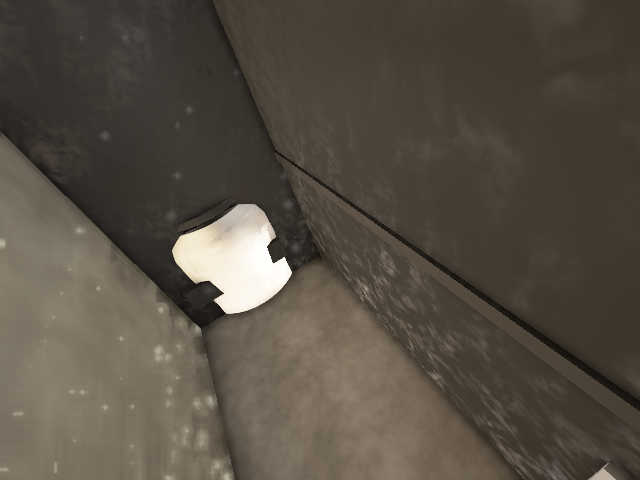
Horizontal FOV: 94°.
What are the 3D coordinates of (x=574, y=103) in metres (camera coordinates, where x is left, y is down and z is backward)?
(-0.153, -0.082, -0.180)

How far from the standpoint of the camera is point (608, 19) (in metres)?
0.149

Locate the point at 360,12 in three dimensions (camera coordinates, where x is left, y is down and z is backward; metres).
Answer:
(-0.040, -0.225, -0.295)

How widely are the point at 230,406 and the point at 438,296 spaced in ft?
2.300

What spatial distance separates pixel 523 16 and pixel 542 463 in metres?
0.610

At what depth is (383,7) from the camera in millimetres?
267

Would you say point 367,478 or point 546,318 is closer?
point 546,318

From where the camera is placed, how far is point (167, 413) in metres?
0.612

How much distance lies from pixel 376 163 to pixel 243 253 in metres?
0.648

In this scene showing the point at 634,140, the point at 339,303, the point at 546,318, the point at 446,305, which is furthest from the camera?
the point at 339,303

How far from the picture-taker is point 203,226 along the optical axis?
90.8 centimetres

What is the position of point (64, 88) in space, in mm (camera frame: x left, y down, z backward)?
(549, -325, -641)

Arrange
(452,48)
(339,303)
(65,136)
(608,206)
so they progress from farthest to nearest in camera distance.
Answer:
(339,303)
(65,136)
(452,48)
(608,206)

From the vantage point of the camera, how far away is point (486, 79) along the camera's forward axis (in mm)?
219

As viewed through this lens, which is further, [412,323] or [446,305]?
[412,323]

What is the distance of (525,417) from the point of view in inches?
17.25

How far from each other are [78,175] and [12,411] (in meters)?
0.572

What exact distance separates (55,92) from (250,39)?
0.435 metres

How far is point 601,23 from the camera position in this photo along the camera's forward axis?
0.497 ft

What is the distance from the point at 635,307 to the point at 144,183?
92.9cm

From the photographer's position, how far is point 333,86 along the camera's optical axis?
1.363 ft

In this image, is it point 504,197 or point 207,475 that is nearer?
point 504,197

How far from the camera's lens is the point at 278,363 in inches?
35.83
